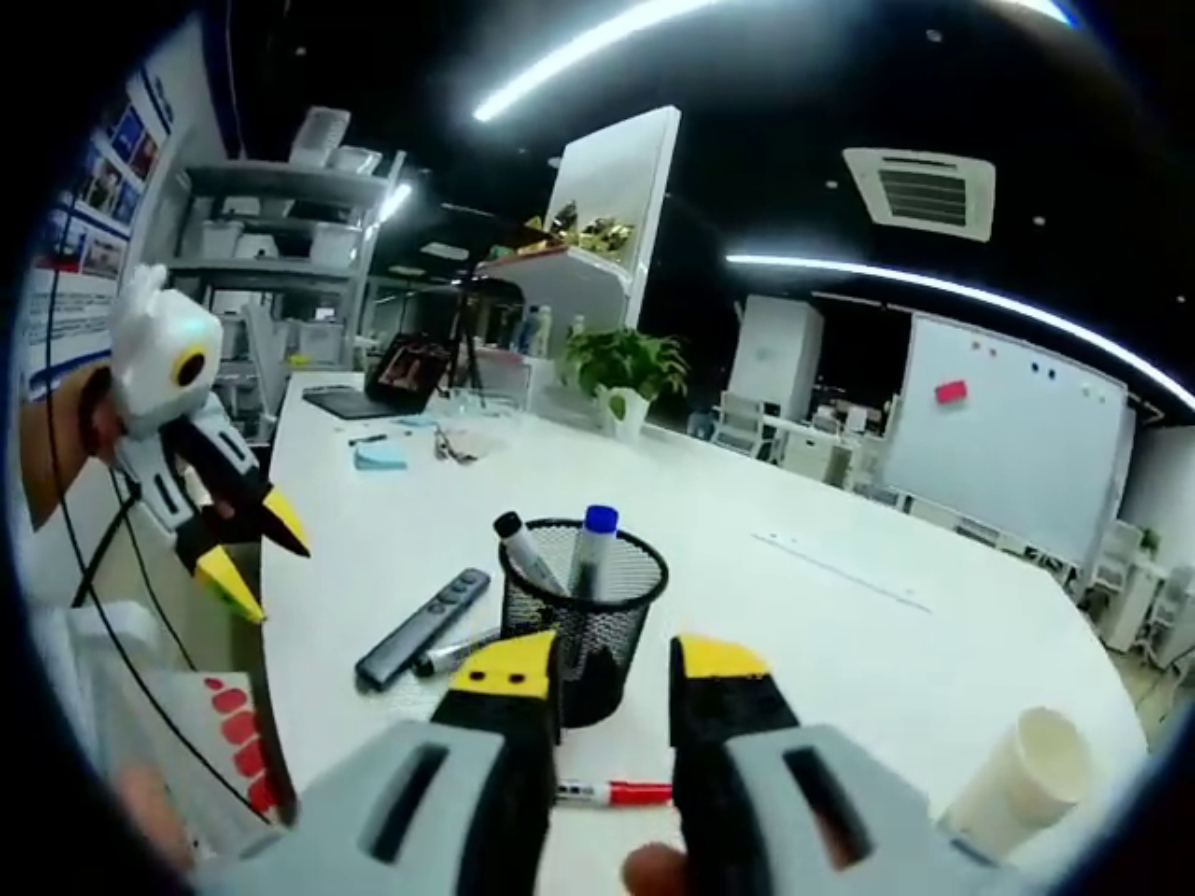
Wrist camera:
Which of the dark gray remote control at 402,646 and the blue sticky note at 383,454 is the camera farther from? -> the blue sticky note
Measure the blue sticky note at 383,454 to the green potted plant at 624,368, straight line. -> about 64.8 centimeters
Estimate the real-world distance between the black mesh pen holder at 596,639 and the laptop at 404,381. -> about 98.0 centimeters
